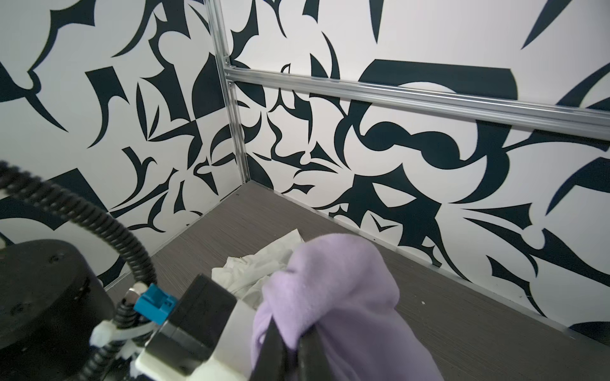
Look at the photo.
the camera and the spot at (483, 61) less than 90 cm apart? Yes.
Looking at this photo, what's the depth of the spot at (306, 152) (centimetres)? Roughly 71.7 cm.
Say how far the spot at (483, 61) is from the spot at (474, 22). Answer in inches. Roughly 2.4 in.
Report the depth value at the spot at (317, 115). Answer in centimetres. Roughly 62.5 cm.
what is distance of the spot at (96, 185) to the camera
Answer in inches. Roughly 22.0 in.
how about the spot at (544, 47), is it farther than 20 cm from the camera Yes.
